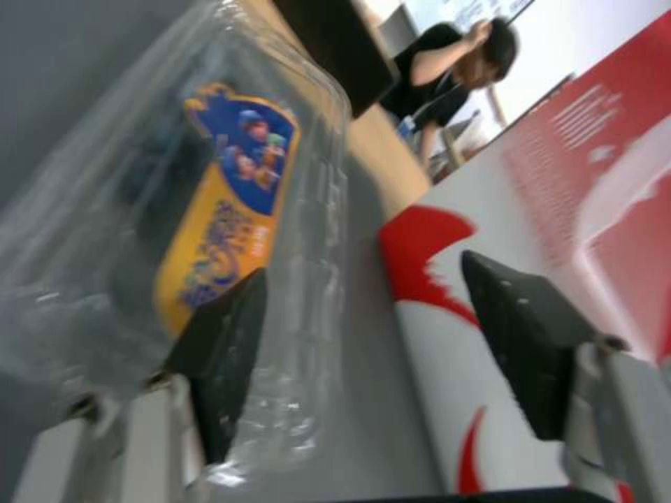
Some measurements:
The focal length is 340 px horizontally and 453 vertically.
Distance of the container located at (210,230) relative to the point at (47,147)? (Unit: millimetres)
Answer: Just about 70 mm.
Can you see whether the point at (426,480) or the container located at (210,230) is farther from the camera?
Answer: That would be the point at (426,480).
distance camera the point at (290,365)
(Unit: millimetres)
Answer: About 202 mm.
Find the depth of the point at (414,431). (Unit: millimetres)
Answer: About 286 mm.
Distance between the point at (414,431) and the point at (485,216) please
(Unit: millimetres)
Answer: Roughly 151 mm.
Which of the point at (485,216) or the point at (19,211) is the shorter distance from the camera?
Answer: The point at (19,211), it seems.
